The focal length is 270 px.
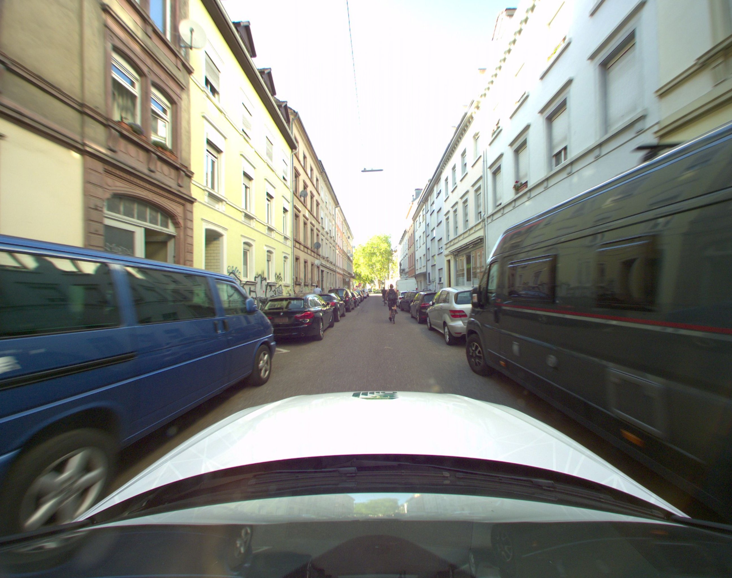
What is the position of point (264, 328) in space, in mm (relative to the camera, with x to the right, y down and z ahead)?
(-1889, 713, 4833)

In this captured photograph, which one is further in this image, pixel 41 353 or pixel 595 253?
pixel 595 253

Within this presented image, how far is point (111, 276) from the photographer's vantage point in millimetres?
2170

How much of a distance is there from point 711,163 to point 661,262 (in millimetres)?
542

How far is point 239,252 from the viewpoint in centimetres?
1223

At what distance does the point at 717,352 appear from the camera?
139 cm

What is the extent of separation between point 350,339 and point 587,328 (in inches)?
268

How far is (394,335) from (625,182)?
759cm

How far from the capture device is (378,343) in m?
7.56

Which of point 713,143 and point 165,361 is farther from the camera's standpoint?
point 165,361

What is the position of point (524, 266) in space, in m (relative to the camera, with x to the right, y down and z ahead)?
(1.86, -0.25, 3.31)

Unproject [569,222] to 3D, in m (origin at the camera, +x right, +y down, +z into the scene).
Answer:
(1.80, -0.58, 2.49)

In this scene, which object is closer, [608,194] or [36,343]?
[36,343]

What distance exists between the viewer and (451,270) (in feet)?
69.3

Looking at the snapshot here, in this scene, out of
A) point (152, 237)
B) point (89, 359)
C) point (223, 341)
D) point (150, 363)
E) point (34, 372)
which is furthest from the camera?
point (152, 237)

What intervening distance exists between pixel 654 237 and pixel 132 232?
9.63 meters

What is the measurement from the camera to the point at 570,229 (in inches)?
97.2

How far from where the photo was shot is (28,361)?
5.22ft

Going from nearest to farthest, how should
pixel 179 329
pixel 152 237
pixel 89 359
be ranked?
pixel 89 359
pixel 179 329
pixel 152 237

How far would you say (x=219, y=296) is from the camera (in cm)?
357

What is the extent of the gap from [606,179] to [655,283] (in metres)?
0.95

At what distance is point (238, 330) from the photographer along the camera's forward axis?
3872mm

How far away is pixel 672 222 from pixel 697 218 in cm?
12
